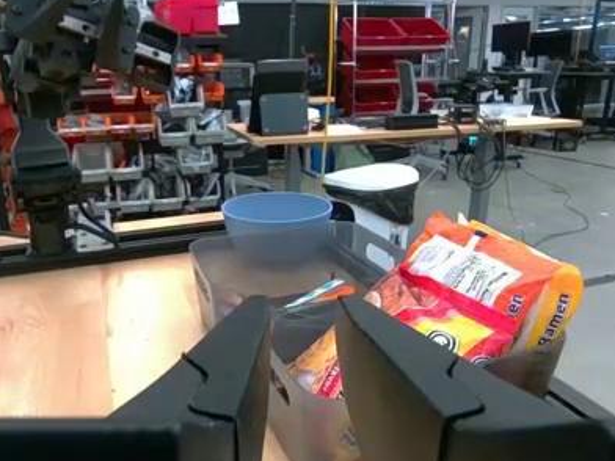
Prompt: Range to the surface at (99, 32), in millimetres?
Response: 364 mm

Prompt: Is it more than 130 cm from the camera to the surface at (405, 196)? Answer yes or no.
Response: yes

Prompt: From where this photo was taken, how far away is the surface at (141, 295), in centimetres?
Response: 58.6 cm

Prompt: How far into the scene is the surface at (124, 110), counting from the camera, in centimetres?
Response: 221.6 cm

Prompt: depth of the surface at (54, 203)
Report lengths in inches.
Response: 25.1 in

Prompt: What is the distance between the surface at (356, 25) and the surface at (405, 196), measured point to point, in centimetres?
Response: 286.1 cm

